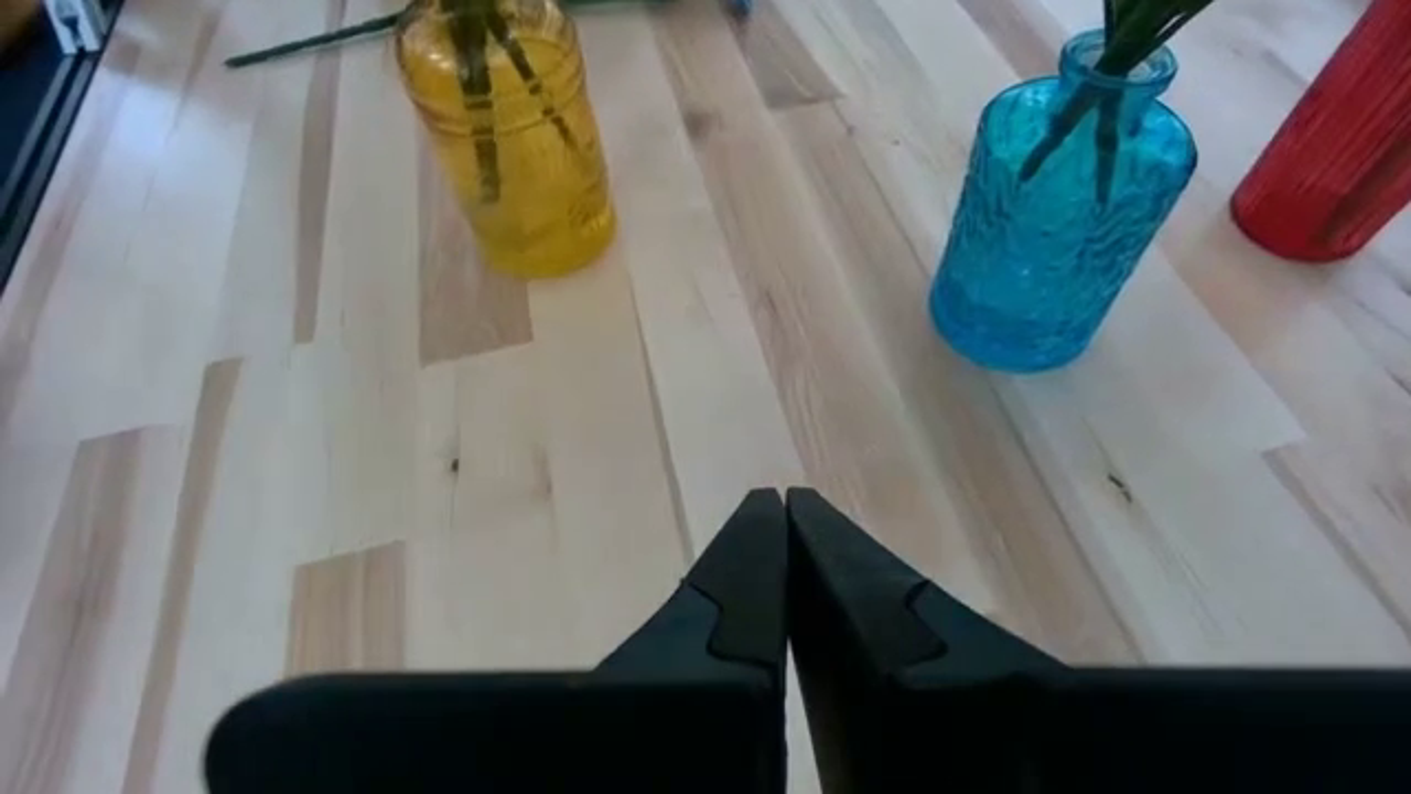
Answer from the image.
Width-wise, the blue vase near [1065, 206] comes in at 62 mm.
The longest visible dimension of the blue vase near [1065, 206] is 105 mm.
